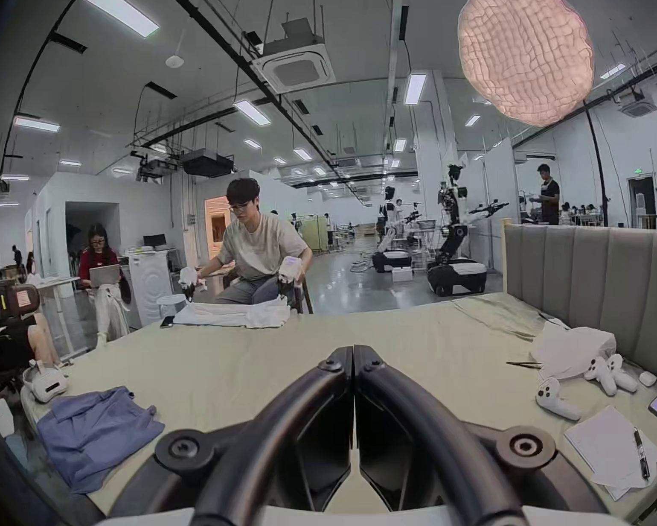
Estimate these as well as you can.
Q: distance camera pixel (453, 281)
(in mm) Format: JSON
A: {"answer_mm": 2429}
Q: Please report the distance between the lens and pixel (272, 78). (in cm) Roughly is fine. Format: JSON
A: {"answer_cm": 294}
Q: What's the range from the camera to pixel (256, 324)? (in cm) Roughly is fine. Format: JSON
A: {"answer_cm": 113}
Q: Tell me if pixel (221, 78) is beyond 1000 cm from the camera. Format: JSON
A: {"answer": false}
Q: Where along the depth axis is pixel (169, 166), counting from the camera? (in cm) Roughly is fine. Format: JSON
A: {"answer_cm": 652}
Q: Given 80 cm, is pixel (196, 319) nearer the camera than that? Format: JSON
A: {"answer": false}
